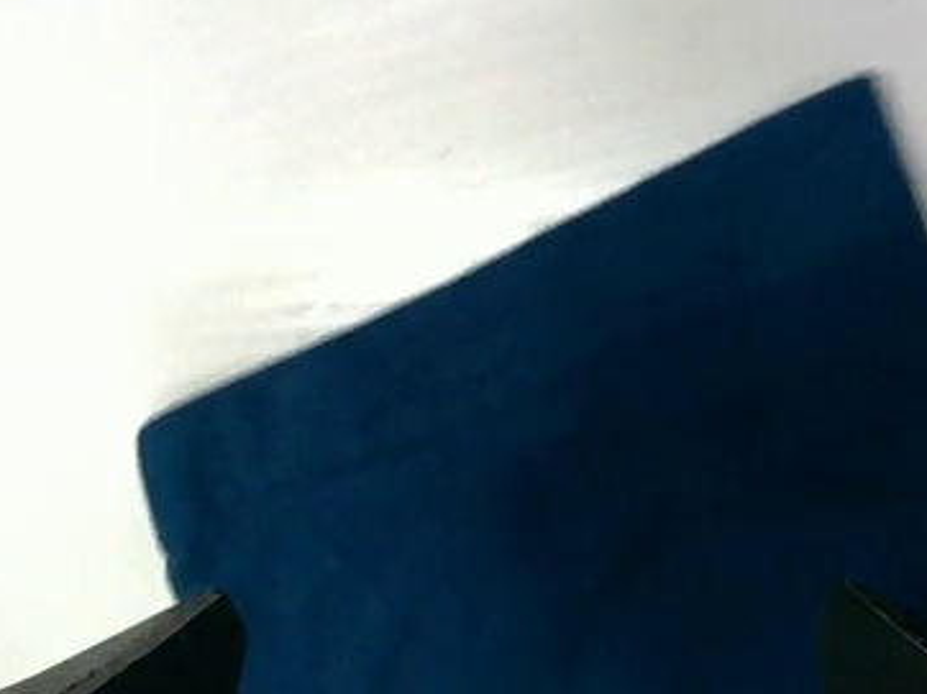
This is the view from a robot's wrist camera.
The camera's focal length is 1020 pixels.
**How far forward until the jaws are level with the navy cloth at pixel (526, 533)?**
approx. 3.3 cm

